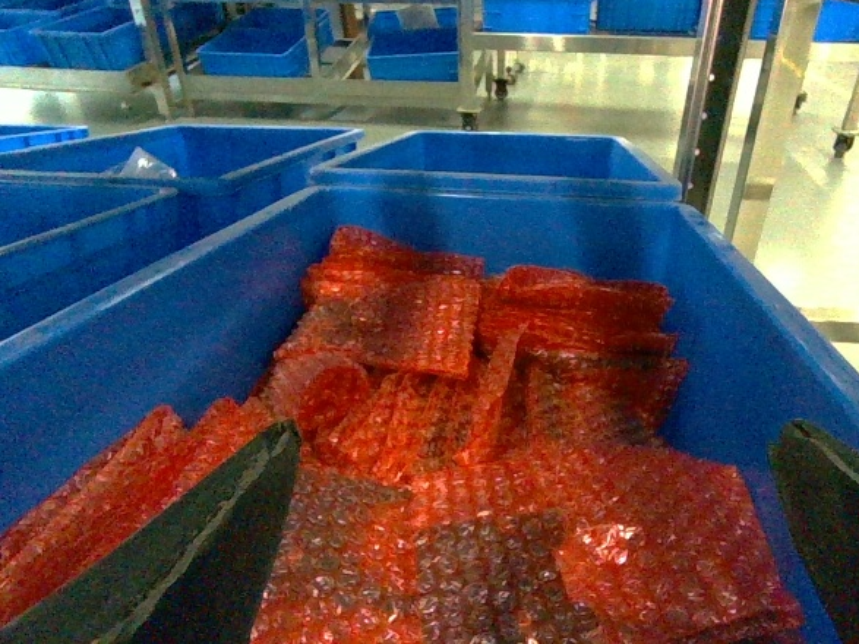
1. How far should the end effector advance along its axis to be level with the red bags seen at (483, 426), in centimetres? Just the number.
17.1
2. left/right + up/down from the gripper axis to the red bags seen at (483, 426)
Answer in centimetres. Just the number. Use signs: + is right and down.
-0.8, 15.1
